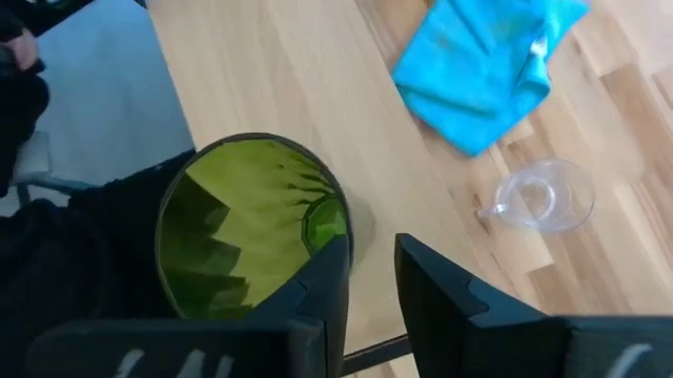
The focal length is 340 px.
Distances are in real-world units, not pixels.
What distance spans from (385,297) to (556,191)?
25.4 centimetres

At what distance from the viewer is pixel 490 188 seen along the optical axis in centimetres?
41.0

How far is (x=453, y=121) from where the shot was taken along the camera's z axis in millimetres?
418

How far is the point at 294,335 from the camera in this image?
38 mm

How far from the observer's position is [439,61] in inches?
16.57

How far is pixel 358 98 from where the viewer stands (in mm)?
305

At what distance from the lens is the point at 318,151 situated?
30.9 centimetres

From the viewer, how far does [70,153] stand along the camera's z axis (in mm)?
1618

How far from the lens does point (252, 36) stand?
336 millimetres

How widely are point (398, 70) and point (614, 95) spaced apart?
247 mm

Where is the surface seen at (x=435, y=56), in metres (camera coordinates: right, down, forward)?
(0.115, -0.167, 0.422)

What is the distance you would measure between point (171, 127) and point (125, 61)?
43.4 centimetres

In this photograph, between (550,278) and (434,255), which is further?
(550,278)

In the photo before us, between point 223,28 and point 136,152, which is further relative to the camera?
point 136,152

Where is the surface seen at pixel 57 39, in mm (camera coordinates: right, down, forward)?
(-1428, -761, 1698)

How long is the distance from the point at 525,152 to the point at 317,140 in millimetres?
256

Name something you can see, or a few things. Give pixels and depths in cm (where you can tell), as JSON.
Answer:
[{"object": "green tumbler", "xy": [247, 236]}, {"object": "crumpled light-blue cloth", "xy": [484, 63], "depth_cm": 41.0}, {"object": "clear glass", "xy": [542, 194]}]

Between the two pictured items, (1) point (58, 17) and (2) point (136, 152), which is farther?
(2) point (136, 152)
